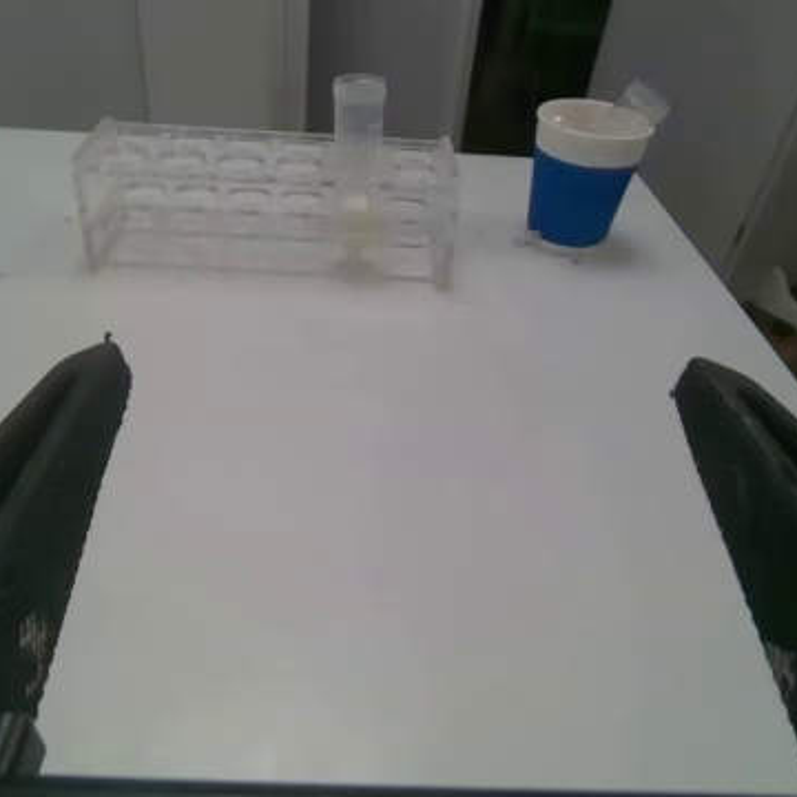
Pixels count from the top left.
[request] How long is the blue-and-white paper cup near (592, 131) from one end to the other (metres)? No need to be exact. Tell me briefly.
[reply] In real life, the blue-and-white paper cup near (592, 131) is about 0.10 m long.
